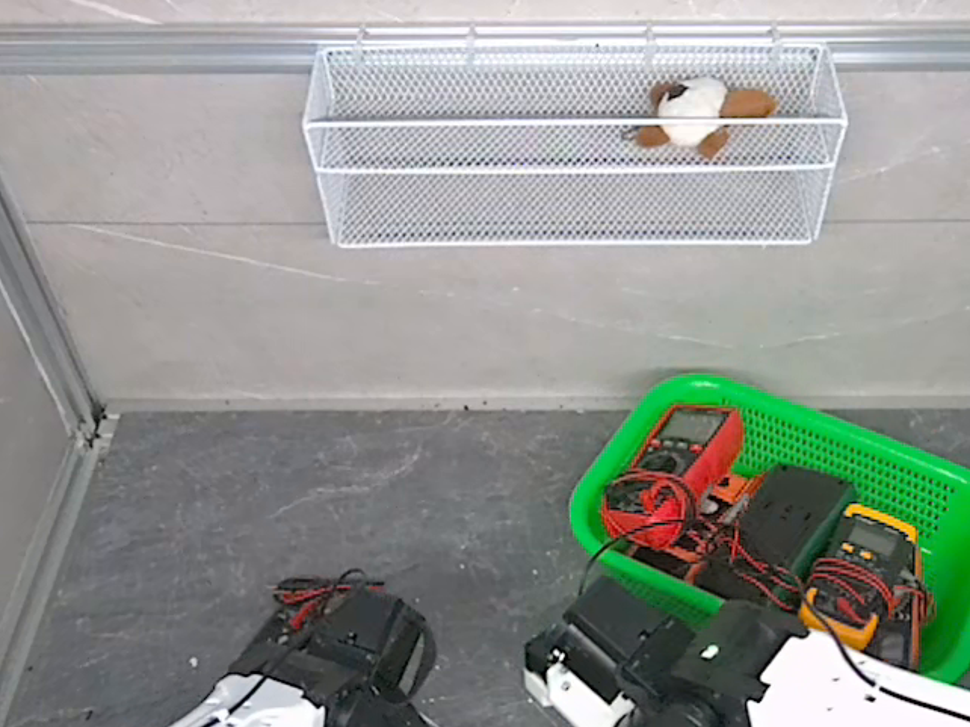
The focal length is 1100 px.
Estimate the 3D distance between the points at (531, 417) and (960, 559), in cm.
47.0
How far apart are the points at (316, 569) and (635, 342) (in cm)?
41.4
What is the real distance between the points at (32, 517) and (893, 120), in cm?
96.4
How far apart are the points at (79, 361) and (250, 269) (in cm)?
24.9
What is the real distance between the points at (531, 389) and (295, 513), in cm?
30.4
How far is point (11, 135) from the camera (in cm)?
101.3
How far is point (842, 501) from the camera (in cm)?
103.2
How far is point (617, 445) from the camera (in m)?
1.071
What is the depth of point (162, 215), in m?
1.080
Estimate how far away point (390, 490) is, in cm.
115.8
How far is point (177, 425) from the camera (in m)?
1.215
